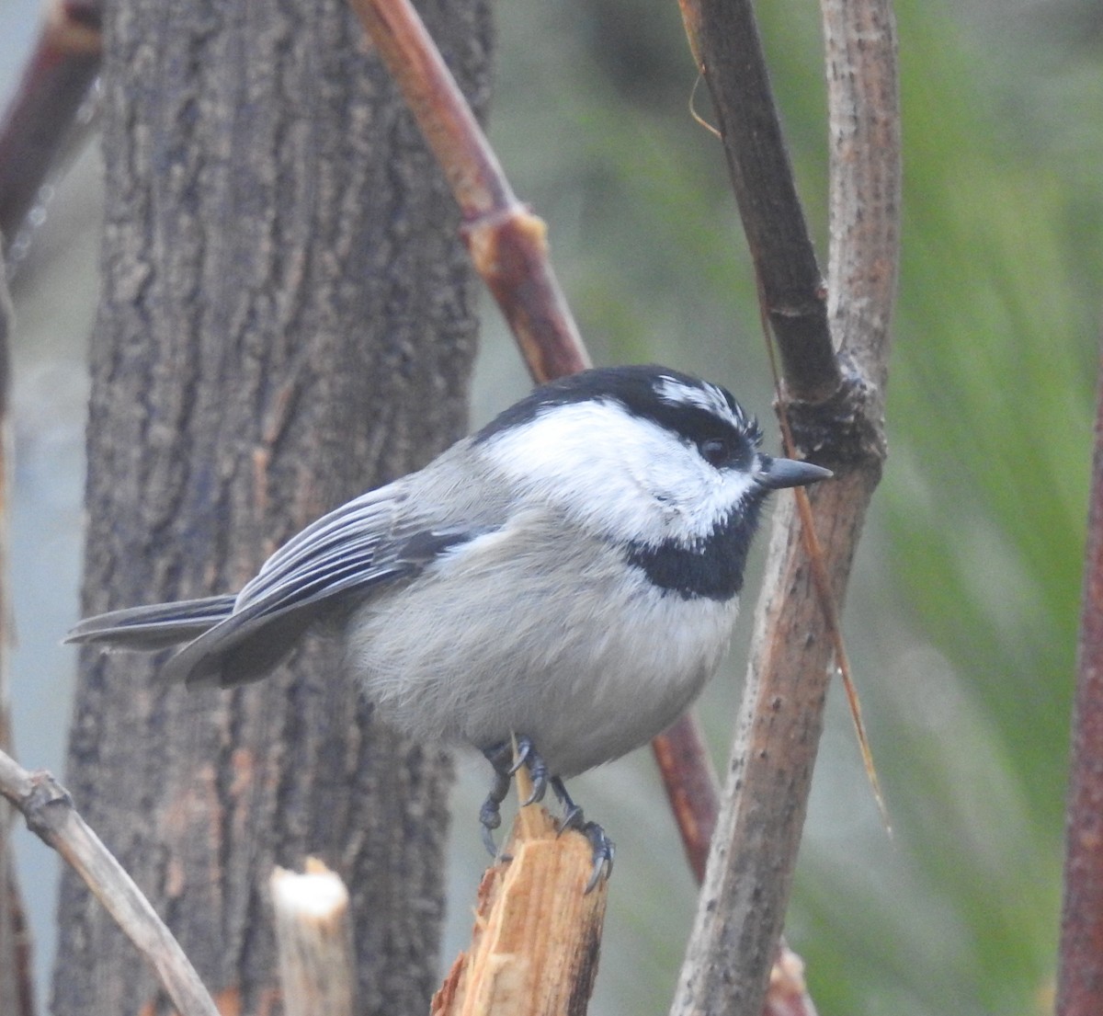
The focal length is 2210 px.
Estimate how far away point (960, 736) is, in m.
0.381
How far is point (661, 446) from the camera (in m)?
0.341
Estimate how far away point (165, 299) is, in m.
0.382
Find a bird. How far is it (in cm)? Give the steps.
Pixel: (518, 579)
Edges: (66, 640), (827, 474)
Apparent span = sqrt((827 - 66)^2 + (640 - 474)^2) = 779 px
Physical span: about 11.8 cm
Depth = focal length * physical span / apparent span = 2210 * 11.8 / 779 = 33.5 cm
